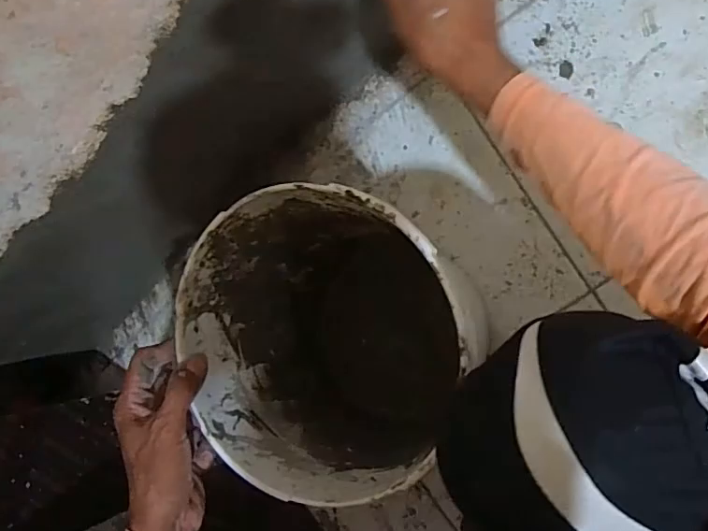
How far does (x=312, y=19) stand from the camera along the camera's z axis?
20.19 inches

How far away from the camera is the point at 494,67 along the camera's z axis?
340 millimetres

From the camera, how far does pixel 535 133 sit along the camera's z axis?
0.329m

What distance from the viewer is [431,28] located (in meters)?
0.347

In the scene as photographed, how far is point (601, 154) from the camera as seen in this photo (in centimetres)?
30.9

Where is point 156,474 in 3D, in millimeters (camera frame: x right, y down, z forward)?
(-160, 158, 405)

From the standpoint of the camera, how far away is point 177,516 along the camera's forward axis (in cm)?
40.8

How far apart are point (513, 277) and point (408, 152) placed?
0.608 feet

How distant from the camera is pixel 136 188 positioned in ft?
2.176

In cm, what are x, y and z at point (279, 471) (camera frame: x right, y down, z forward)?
(-7.0, 16.6, 45.2)

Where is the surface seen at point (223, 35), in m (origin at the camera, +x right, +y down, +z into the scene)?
(-0.125, -0.192, 0.473)

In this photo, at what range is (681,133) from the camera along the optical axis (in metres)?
0.498

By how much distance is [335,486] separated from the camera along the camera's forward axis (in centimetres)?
44.0

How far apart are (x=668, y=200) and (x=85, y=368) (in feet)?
3.573
